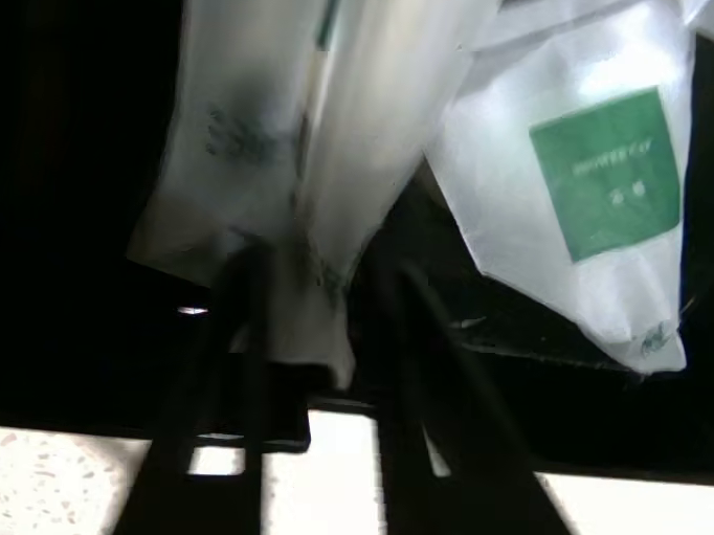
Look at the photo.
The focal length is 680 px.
> To blur out the labelled pouch for privacy, which half of the image can stay sharp, right or left?
left
> In which direction, right or left, would the labelled pouch travel across the frame if it were brought toward the middle?
left
